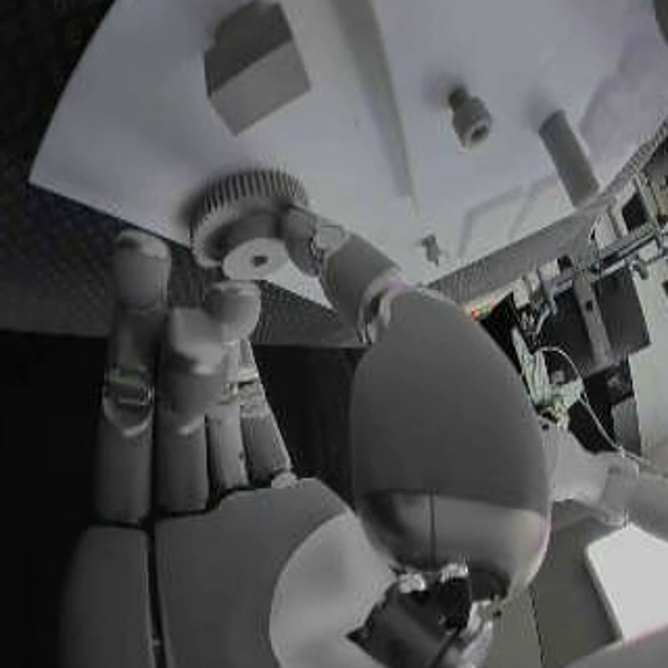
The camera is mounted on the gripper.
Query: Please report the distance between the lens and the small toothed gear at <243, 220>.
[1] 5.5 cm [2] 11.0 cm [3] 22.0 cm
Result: [2] 11.0 cm
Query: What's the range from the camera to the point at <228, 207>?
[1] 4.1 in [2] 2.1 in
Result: [1] 4.1 in
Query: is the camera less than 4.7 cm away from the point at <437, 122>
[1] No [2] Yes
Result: [1] No
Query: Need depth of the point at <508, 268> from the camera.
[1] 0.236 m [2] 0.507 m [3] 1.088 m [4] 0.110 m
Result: [2] 0.507 m
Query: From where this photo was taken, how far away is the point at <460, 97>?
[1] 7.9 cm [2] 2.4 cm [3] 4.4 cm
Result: [1] 7.9 cm
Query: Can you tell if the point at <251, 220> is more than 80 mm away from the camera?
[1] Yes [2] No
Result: [1] Yes
